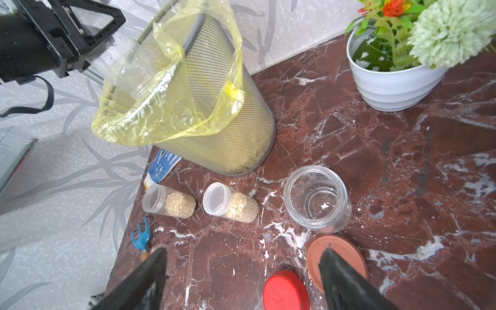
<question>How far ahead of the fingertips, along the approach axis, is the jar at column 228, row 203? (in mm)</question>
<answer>177</answer>
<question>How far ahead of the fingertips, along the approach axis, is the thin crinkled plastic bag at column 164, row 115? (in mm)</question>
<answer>159</answer>
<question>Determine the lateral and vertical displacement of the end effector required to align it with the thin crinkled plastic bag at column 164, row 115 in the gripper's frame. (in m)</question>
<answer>0.102 to the left, 0.031 up</answer>
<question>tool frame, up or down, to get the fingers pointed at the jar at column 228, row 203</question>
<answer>down</answer>
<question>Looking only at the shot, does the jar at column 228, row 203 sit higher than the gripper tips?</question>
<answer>Yes</answer>
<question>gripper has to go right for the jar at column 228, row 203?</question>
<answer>No</answer>
